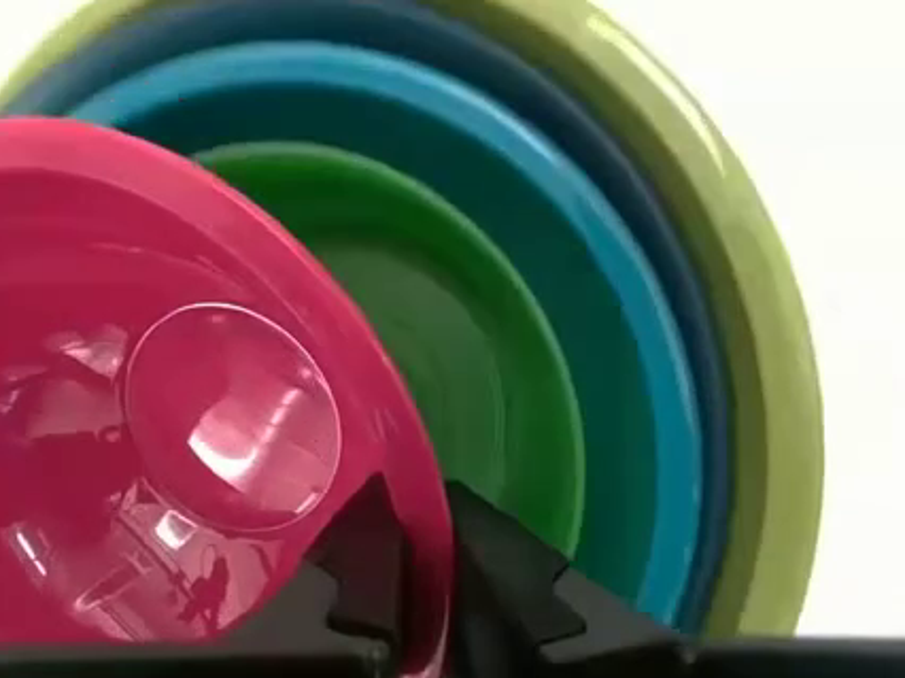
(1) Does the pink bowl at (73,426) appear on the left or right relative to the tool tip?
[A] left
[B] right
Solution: A
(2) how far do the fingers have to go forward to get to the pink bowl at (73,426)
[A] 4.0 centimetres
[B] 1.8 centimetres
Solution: A
